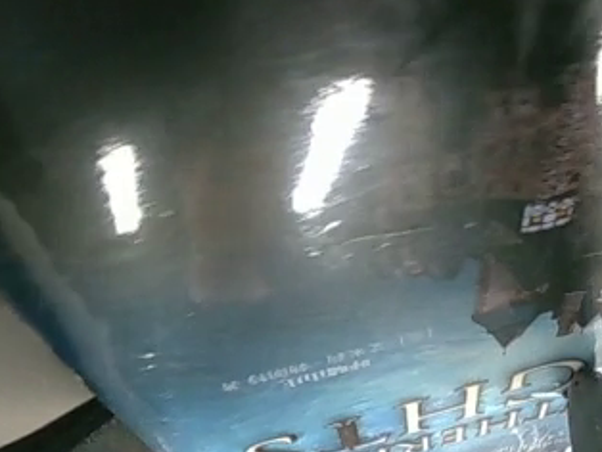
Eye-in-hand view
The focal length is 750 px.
How long would a straight line from the point at x=18, y=330 to the point at x=52, y=27 be?
(A) 7.7 cm
(B) 15.0 cm
(C) 29.1 cm
(D) 4.0 cm
(A) 7.7 cm
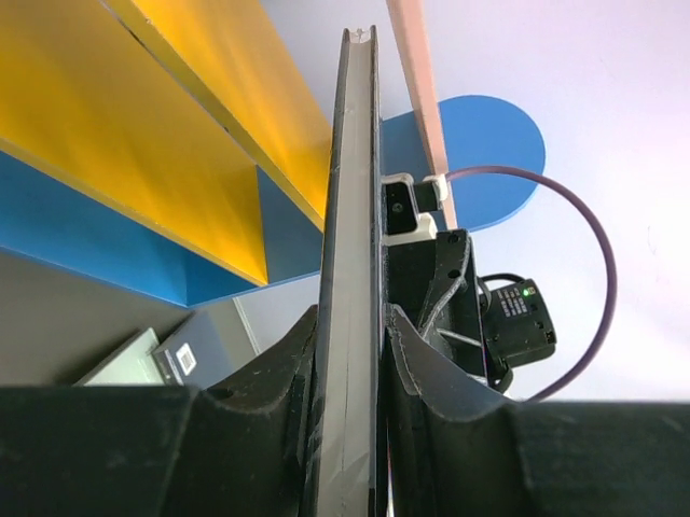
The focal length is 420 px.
How long would a straight line from the point at x=616, y=231 to the point at x=209, y=292 be?
(A) 69.7 cm
(B) 37.1 cm
(A) 69.7 cm
